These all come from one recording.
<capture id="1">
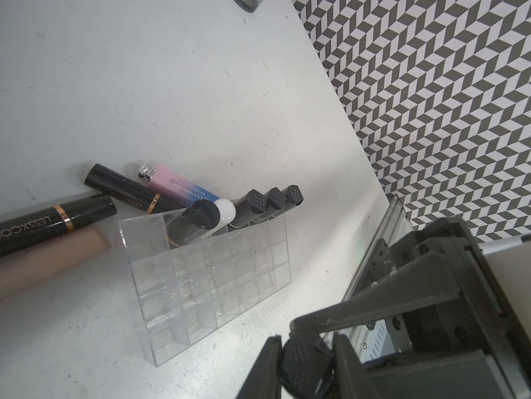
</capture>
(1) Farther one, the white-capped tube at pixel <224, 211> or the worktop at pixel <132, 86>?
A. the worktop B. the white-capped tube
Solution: A
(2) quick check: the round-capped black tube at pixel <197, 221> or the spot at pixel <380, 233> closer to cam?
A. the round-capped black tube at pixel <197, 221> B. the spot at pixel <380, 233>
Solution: A
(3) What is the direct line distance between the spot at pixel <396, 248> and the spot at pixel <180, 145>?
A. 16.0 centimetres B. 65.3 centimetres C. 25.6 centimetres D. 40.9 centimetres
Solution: C
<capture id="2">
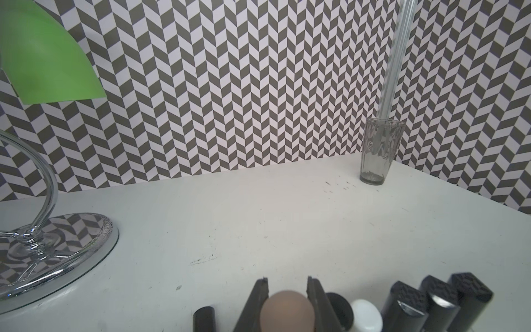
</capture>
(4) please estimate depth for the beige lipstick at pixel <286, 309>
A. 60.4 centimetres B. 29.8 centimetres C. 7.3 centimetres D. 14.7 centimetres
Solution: C
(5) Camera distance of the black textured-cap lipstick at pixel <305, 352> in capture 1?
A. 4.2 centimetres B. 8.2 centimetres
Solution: B
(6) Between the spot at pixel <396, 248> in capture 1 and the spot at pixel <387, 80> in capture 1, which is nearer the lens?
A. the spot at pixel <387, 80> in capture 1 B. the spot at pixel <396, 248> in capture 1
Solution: B
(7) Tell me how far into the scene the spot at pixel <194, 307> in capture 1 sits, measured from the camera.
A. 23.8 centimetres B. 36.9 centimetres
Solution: A
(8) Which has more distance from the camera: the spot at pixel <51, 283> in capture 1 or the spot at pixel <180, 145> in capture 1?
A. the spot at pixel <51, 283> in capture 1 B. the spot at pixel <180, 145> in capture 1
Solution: B
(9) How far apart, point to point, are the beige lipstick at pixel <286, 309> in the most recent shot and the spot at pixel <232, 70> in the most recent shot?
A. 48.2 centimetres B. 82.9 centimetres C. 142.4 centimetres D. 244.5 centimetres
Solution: A
